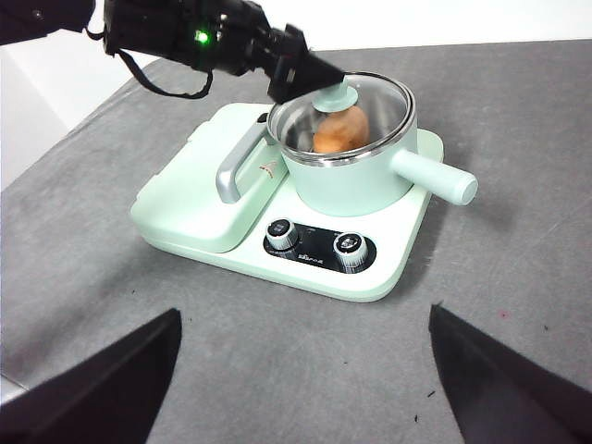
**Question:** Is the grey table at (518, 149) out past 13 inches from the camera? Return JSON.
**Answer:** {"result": true}

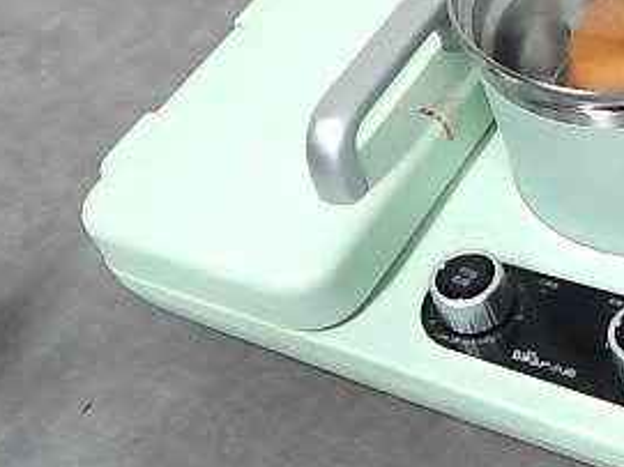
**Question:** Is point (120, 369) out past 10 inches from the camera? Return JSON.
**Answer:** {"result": true}

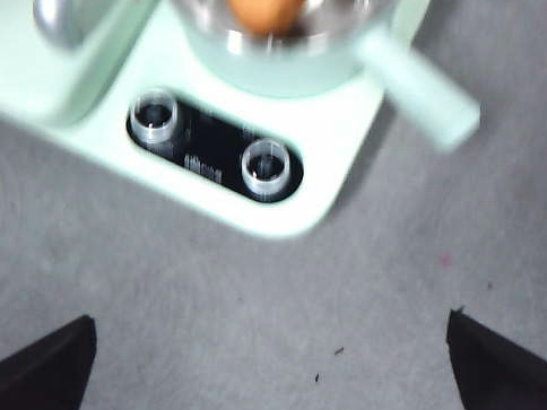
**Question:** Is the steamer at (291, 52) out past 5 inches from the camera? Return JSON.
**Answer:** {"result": true}

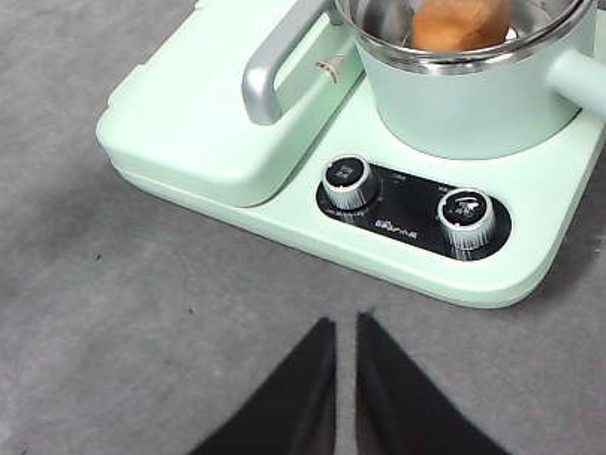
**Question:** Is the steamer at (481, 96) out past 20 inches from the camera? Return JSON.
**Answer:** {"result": false}

